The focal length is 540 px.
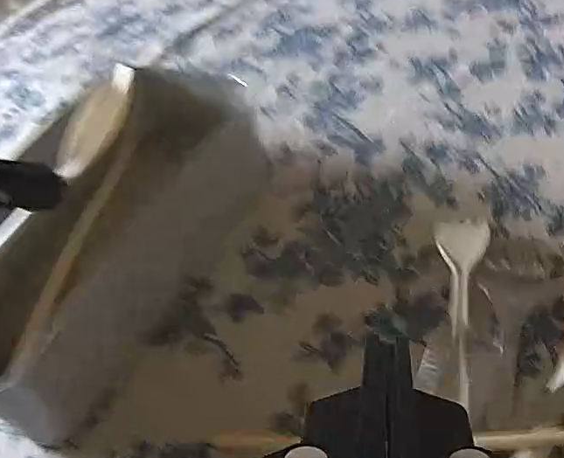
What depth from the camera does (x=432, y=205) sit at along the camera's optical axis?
10.77 inches

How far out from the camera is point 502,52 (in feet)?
1.194

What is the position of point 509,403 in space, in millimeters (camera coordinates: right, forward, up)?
(88, 193, -71)

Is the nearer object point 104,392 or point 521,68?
point 104,392

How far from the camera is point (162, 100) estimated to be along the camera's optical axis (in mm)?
334

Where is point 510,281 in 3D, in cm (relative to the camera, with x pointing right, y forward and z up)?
(9.9, 21.9, -2.4)

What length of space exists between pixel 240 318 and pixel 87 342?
73 millimetres

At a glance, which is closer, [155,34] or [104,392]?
[104,392]

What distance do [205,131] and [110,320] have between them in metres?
0.147

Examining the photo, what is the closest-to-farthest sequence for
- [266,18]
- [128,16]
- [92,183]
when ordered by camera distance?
[92,183] < [266,18] < [128,16]

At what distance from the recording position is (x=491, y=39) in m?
0.379

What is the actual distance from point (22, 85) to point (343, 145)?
35.8cm

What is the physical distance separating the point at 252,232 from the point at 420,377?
0.120m

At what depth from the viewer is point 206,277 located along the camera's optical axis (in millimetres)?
270

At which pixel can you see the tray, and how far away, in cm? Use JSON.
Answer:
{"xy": [109, 297], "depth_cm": 22.0}

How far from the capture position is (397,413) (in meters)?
0.096

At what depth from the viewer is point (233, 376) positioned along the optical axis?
229 millimetres

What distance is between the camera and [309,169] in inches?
12.26
